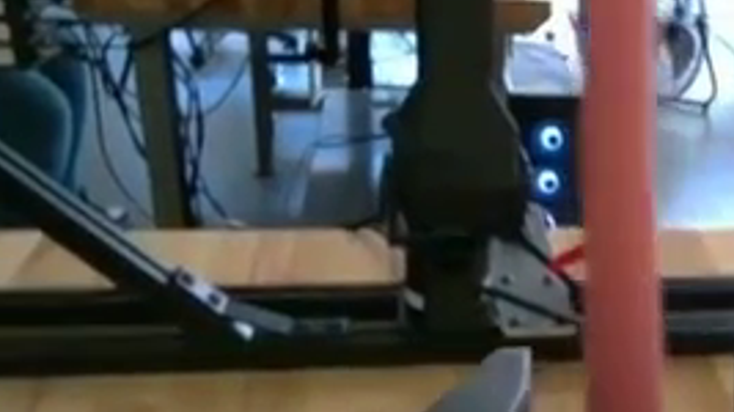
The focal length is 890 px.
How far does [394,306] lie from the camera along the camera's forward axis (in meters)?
0.61

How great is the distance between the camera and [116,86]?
1.72 m

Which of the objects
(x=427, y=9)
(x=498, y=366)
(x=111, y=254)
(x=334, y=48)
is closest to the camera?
(x=498, y=366)

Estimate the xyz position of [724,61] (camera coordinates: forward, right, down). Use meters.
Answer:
(3.773, 1.577, -0.649)

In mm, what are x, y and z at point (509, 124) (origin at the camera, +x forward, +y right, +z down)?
(511, 83, -47)

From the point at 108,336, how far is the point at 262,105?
2265 millimetres

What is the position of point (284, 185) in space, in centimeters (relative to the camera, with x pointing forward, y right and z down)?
(259.4, -21.2, -5.6)

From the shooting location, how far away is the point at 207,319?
22.42 inches

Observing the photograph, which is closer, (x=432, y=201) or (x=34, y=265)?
(x=432, y=201)

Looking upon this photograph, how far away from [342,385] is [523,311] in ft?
0.41

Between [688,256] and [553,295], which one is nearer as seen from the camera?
[553,295]

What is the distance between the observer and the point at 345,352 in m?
0.58

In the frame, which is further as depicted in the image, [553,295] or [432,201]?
[553,295]

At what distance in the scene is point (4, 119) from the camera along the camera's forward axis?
166.2 cm

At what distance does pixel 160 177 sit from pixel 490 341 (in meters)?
1.15

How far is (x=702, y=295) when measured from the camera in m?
0.60

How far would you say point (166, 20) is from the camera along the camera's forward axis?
4.951ft

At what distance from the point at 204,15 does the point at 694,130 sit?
2.19 m

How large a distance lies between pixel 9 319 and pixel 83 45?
1.12 m

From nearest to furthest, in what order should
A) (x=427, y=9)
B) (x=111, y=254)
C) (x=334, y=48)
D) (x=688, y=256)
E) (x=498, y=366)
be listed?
(x=498, y=366) < (x=427, y=9) < (x=111, y=254) < (x=688, y=256) < (x=334, y=48)

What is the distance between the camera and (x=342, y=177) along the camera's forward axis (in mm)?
2640

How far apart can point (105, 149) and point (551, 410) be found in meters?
1.42

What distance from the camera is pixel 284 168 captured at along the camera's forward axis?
8.827 ft
